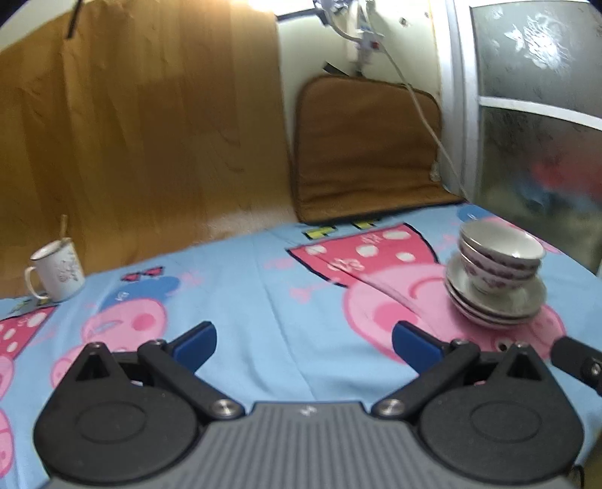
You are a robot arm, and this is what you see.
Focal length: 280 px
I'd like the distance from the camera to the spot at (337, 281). 0.319 meters
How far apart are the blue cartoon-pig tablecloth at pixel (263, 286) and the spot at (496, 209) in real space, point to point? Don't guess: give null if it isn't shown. 0.591 meters
